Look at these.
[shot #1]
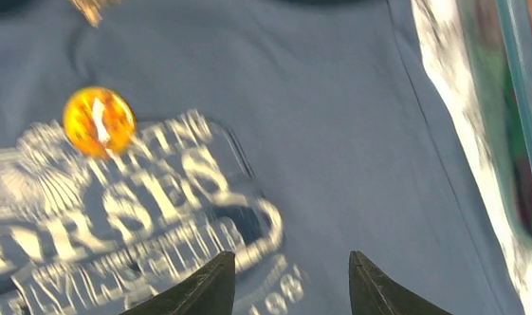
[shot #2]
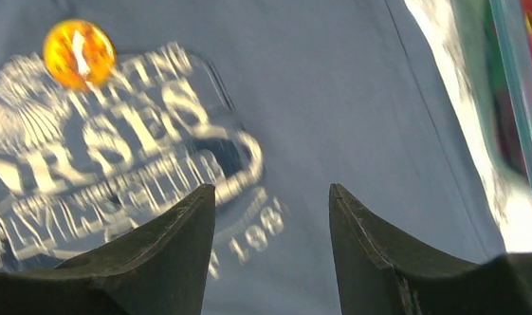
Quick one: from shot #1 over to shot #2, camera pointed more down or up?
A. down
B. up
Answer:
A
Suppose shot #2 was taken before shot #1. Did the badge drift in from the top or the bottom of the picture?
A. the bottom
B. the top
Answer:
B
